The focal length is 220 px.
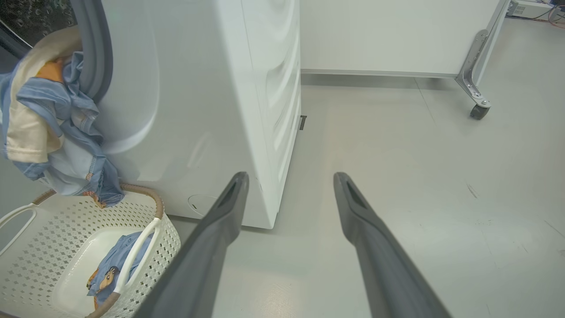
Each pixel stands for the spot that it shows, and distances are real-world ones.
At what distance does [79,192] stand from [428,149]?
33.40 inches

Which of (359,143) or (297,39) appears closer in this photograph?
(297,39)

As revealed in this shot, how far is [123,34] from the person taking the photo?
22.3 centimetres

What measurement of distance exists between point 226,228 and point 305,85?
102.8 centimetres

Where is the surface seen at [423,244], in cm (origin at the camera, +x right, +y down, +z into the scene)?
(30.7, 14.9, 45.2)

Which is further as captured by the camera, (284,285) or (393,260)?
(284,285)

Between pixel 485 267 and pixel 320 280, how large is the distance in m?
0.330

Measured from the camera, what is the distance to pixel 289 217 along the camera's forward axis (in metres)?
0.526

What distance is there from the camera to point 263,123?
1.094 ft

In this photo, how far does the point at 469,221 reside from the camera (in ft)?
1.564

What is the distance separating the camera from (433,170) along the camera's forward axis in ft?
1.930

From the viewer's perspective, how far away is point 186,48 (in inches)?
8.15

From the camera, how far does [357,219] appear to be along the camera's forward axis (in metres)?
0.086

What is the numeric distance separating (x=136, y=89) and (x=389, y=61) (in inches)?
33.82

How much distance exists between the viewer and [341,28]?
0.751 meters

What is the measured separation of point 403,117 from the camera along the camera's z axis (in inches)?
30.12

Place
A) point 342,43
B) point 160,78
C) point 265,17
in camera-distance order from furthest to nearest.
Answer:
point 342,43 > point 265,17 > point 160,78

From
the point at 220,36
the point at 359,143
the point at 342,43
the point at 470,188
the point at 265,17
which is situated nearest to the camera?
the point at 220,36

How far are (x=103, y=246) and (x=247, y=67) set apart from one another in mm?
544

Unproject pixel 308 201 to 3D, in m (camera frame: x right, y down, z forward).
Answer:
(0.070, 0.067, 0.556)

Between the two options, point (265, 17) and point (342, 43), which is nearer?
point (265, 17)

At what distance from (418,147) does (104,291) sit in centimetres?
83.9

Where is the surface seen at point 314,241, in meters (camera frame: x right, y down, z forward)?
(0.073, 0.149, 0.479)
